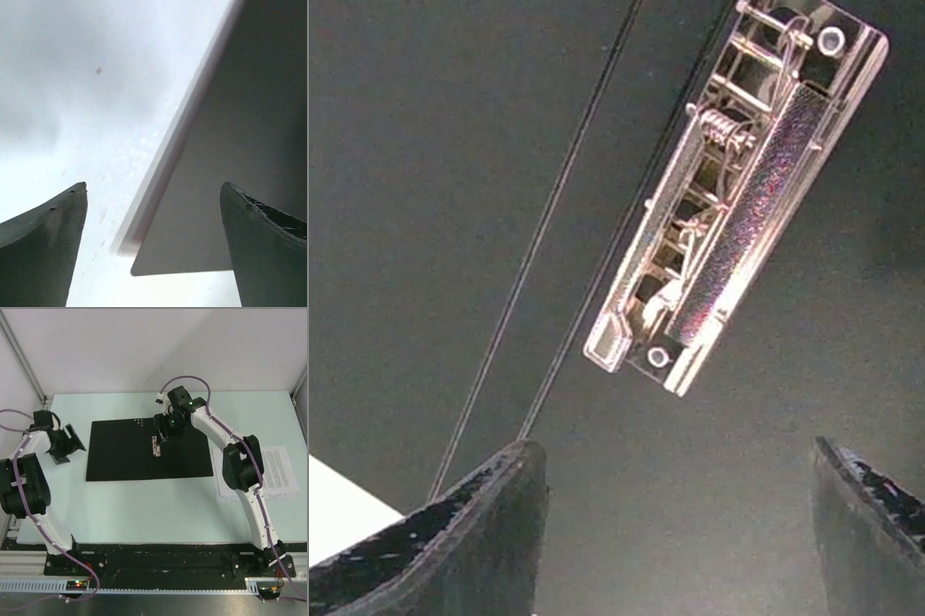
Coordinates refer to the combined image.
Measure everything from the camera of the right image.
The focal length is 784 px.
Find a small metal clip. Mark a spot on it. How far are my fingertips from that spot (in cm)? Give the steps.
Where the fingertips would meet: pixel (676, 455), depth: about 14.9 cm
Small metal clip: pixel (735, 182), depth: about 18.1 cm
Forward = object depth - fingertip depth = 18.1 - 14.9 = 3.2 cm
Right of the fingertips: about 1.4 cm
Down from the fingertips: about -5.9 cm
Total distance = sqrt(forward^2 + right^2 + down^2) = sqrt(3.2^2 + 1.4^2 + (-5.9)^2) = 6.9 cm
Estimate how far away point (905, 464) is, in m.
0.19
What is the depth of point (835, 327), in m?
0.18
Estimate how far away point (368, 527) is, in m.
0.28
